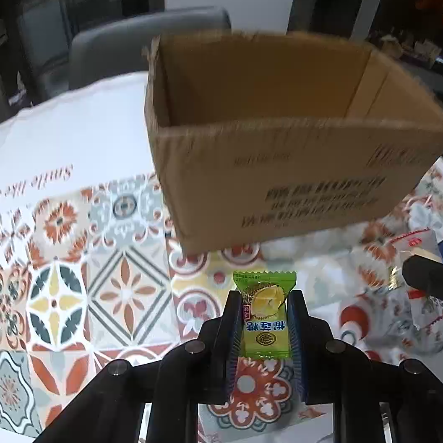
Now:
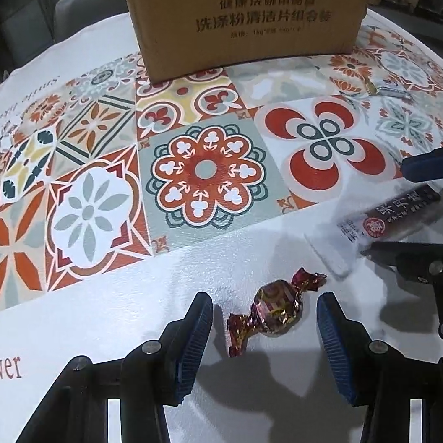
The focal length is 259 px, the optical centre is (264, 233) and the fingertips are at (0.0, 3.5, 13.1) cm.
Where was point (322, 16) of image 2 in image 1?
[370, 202]
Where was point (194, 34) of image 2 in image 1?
[238, 227]
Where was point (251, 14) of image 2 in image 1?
[302, 210]
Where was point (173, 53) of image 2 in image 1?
[210, 237]
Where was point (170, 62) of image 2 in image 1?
[208, 245]
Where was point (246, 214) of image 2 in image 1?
[276, 423]
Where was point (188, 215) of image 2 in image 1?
[234, 420]
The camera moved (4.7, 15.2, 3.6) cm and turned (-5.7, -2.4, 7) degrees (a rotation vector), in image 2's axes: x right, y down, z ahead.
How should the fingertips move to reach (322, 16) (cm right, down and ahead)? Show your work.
In image 1: (370, 202)
Lens distortion: too large to triangulate
Depth ~ 18.7 cm
Right of the camera ~ 5.8 cm
Down from the camera ~ -21.8 cm
From the fingertips = (right, down, depth) - fingertips = (5.8, -21.8, 18.7) - (0.0, 3.5, 13.1) = (5.8, -25.3, 5.6) cm
If I closed now, would that point be between the fingertips? no
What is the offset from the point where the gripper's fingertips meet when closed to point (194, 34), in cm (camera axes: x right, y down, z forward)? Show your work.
In image 1: (238, 227)
Lens distortion: too large to triangulate
Depth ~ 17.1 cm
Right of the camera ~ -6.1 cm
Down from the camera ~ -17.5 cm
From the fingertips = (right, down, depth) - fingertips = (-6.1, -17.5, 17.1) - (0.0, 3.5, 13.1) = (-6.1, -21.0, 4.0) cm
If I closed now, would that point be between the fingertips? no
